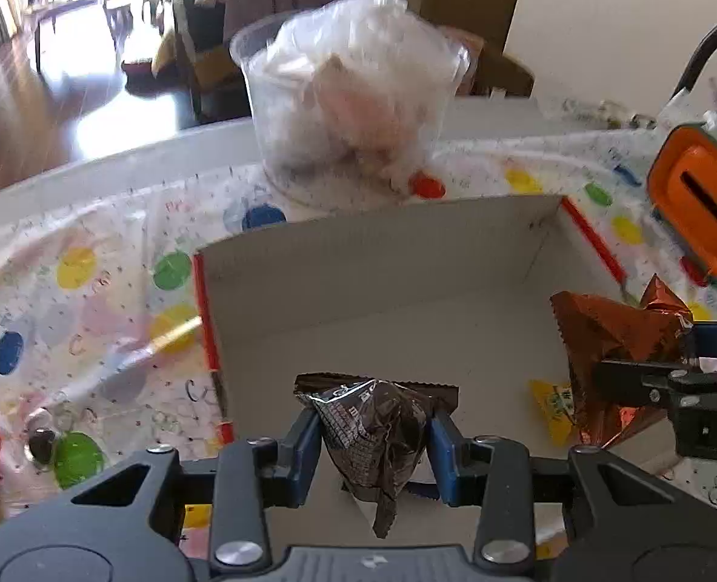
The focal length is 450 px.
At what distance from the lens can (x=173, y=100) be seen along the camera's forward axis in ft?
6.79

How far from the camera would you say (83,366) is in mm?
321

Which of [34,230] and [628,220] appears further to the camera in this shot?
[628,220]

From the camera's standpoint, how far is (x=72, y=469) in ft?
0.88

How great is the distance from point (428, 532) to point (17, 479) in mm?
311

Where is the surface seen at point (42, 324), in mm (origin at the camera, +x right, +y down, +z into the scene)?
(-289, 27, 340)

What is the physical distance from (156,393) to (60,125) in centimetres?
240.7

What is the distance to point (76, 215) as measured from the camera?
42.5cm

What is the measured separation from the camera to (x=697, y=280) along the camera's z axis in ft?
1.43

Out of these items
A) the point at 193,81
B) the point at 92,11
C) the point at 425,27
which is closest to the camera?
the point at 425,27

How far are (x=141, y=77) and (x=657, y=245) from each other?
2534 mm

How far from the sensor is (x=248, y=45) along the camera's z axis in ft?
1.26

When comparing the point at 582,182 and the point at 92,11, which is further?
the point at 92,11

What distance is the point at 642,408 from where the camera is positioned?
163 mm

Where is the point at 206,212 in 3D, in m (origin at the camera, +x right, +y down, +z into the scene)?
(-0.153, -0.080, 0.437)

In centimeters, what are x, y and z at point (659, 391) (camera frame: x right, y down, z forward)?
(11.4, 3.7, 14.2)

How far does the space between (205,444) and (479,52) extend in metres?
0.77

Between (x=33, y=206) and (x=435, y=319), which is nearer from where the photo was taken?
(x=435, y=319)

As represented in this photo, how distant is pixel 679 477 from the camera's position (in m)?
0.29

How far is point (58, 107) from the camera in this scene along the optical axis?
207.9 cm

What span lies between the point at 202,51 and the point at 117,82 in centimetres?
107.8

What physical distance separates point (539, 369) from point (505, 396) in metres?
0.04

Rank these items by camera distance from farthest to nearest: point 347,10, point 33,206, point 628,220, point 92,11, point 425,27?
point 92,11
point 628,220
point 33,206
point 425,27
point 347,10
